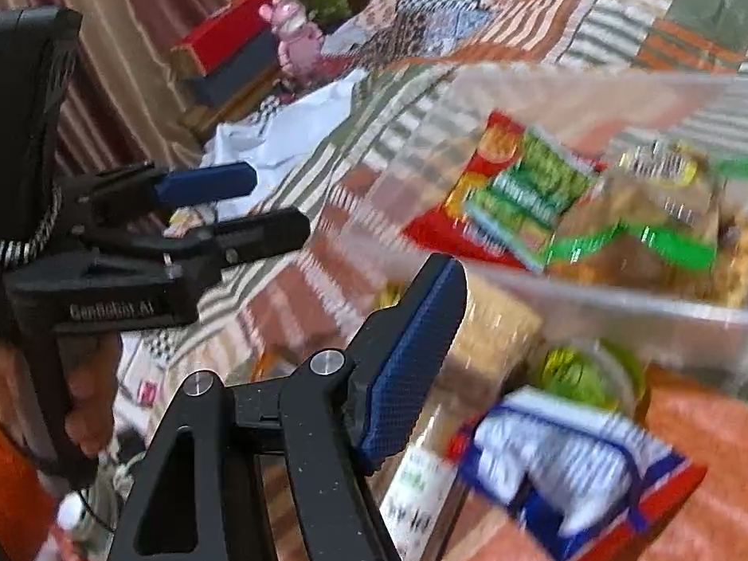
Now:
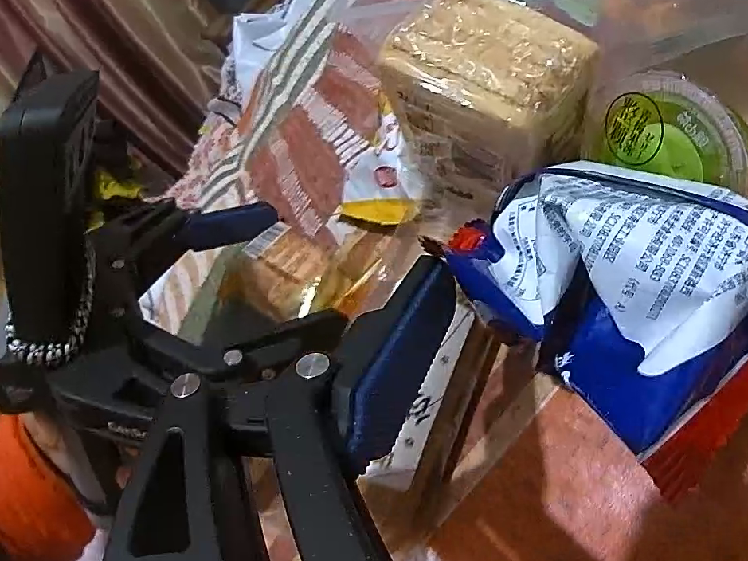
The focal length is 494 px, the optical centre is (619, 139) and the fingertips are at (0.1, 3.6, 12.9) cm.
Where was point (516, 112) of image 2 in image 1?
[491, 369]
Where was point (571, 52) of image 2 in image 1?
[525, 328]
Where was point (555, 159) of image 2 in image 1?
[513, 387]
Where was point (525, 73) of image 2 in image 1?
[497, 345]
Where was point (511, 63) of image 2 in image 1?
[488, 337]
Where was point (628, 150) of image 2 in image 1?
[558, 381]
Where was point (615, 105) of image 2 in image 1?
[552, 352]
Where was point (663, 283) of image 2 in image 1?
[572, 486]
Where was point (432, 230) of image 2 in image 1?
[431, 423]
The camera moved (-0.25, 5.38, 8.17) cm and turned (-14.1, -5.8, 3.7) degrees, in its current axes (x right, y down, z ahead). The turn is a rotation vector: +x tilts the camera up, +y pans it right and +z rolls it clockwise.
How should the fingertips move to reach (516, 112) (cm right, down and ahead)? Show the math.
Same point in image 1: (491, 369)
Lens distortion: too large to triangulate
Depth ≈ 11.8 cm
Right of the camera = (x - centre x) · depth / focal length = (516 - 619) · 11.8 / 494 = -2.5 cm
Down from the camera = (y - centre y) · depth / focal length = (112 - 139) · 11.8 / 494 = -0.6 cm
From the fingertips = (right, down, depth) - fingertips = (-2.5, -0.6, 11.8) - (0.1, 3.6, 12.9) = (-2.6, -4.2, -1.1) cm
If I closed now, would that point be between the fingertips? no
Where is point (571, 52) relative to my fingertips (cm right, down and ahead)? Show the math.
Same point in image 1: (525, 328)
Lens distortion: too large to triangulate
Depth ≈ 13.0 cm
Right of the camera = (x - centre x) · depth / focal length = (571 - 619) · 13.0 / 494 = -1.3 cm
Down from the camera = (y - centre y) · depth / focal length = (52 - 139) · 13.0 / 494 = -2.3 cm
From the fingertips = (right, down, depth) - fingertips = (-1.3, -2.3, 13.0) - (0.1, 3.6, 12.9) = (-1.4, -5.9, 0.1) cm
If I closed now, would that point be between the fingertips? no
